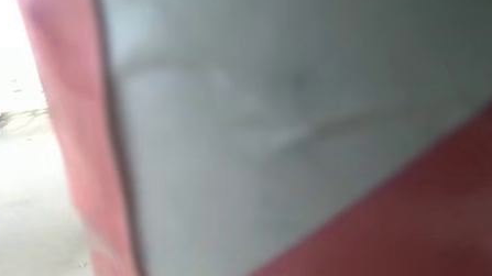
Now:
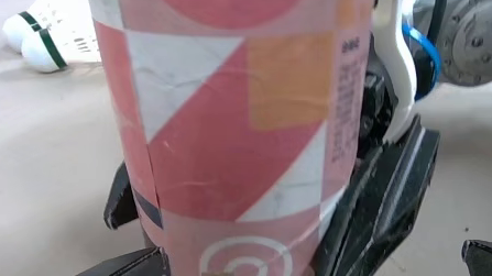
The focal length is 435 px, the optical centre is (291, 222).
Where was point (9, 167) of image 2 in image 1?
out of view
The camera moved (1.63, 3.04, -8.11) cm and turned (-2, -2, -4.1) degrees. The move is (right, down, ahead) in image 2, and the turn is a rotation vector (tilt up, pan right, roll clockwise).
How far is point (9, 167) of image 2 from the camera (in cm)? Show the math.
Match in image 1: out of view, so can't triangulate
Depth by eye ~ 21.0 cm
